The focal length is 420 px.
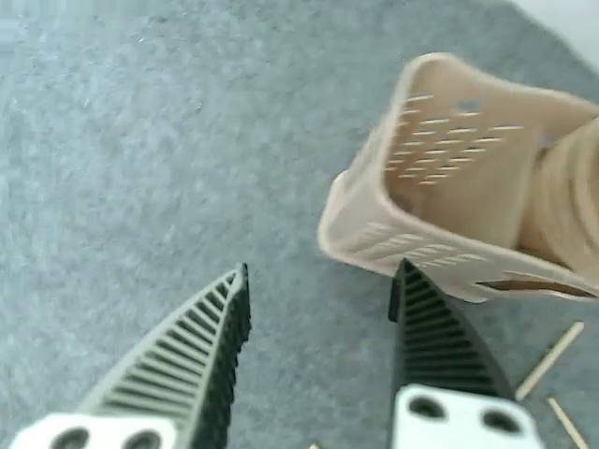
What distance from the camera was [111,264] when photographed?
0.296 m

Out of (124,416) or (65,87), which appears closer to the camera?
(124,416)

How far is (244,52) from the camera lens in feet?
1.051

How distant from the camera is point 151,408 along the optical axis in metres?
0.079

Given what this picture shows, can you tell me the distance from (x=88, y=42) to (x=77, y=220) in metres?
0.132

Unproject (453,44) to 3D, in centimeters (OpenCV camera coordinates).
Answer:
(12.3, -14.5, 33.6)

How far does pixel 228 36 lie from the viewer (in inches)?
12.62

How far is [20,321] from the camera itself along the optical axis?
0.289m

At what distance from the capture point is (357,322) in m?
0.303

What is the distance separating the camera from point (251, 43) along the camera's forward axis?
1.055ft

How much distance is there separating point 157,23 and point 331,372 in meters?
0.286

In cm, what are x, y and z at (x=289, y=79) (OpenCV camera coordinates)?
(-0.6, -11.2, 32.2)

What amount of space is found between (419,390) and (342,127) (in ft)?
0.869

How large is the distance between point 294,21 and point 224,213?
159 mm

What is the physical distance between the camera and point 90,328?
0.289 metres

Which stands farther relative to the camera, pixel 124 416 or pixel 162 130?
pixel 162 130
